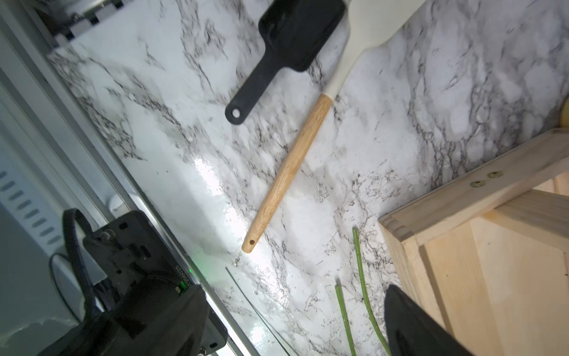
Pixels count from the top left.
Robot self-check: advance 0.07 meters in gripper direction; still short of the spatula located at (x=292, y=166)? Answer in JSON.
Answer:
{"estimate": true}
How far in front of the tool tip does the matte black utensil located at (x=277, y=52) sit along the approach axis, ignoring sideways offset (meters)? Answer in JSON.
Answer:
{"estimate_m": 0.138}
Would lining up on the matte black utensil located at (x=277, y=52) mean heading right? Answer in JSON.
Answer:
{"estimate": false}
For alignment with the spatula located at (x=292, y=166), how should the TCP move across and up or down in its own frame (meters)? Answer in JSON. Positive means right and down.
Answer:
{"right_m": 0.002, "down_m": -0.009}
